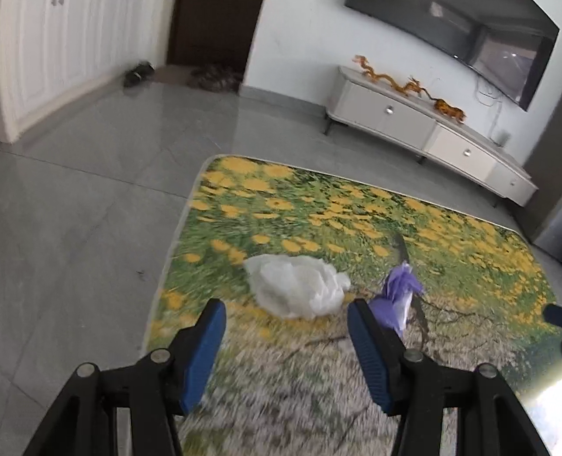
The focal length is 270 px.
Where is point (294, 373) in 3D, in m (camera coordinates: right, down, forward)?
(0.008, 0.089, 0.148)

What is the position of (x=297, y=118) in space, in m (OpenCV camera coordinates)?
(0.102, -0.717, 1.644)

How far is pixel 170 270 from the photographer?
0.585 ft

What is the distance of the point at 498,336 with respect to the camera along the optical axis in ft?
0.643

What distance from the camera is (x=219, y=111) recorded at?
1.469 meters

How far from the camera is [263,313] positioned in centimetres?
17.4

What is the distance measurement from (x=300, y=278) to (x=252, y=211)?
9.5 centimetres

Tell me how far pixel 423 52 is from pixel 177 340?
1929mm

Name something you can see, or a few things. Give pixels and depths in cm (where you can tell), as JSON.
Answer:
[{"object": "low white cabinet", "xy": [422, 127], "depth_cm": 139.7}, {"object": "wall television", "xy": [453, 14]}, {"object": "crumpled white wad", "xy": [298, 286], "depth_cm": 16.4}, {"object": "dark door", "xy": [212, 1]}, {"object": "crinkled purple wrapper", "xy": [398, 297], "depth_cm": 17.2}]

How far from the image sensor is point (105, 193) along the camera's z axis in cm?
81.0

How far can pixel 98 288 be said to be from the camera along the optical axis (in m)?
0.576

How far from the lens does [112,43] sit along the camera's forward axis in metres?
1.372

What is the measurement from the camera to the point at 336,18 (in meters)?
1.250

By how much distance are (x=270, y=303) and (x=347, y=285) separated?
0.175ft

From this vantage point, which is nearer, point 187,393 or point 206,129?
point 187,393

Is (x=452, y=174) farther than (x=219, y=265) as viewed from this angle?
Yes

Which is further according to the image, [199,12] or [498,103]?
[199,12]

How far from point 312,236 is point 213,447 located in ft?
0.606
